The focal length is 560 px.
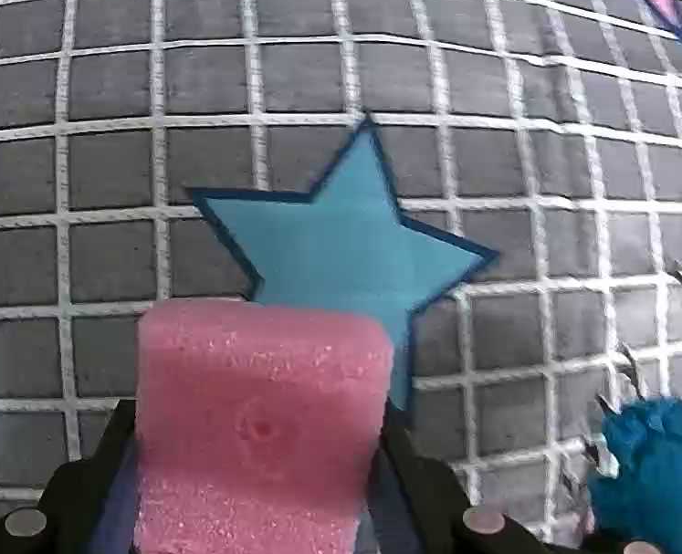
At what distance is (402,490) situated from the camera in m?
0.090

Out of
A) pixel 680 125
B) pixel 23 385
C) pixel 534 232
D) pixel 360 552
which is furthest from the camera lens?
pixel 680 125

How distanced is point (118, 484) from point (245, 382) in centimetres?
2.9

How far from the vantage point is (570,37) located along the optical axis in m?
0.316

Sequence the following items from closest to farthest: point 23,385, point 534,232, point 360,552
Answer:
point 23,385 < point 360,552 < point 534,232

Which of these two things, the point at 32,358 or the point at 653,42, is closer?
the point at 32,358

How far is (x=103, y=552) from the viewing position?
73 mm

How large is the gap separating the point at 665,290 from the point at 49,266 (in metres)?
0.355

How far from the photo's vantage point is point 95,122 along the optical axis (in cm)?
25.1

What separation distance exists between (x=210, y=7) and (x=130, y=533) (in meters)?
0.263

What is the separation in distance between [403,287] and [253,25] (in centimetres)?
15.7

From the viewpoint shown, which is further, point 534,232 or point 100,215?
point 534,232

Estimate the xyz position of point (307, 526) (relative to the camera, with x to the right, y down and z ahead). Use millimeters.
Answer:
(-6, 50, 105)

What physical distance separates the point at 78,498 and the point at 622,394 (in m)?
0.311

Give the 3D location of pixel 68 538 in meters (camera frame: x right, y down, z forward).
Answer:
(-0.039, 0.039, 0.069)

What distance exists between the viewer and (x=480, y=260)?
0.288m

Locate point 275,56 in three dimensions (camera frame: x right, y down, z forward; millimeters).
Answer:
(-32, -115, 273)

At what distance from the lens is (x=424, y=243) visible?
282 mm

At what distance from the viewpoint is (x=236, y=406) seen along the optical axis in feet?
0.323

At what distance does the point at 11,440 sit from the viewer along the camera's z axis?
0.229 metres

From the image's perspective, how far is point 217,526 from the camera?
0.103 meters

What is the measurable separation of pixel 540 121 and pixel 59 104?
10.38 inches

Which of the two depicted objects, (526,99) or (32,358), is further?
(526,99)
